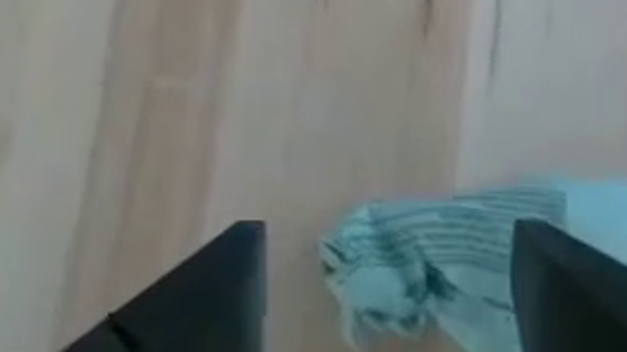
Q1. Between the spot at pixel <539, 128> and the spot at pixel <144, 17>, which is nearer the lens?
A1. The spot at pixel <539, 128>

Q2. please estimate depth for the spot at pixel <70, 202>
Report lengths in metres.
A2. About 0.15 m

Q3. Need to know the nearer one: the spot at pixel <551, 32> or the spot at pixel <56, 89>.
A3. The spot at pixel <551, 32>

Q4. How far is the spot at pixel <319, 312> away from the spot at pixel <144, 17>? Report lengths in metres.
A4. About 0.07 m

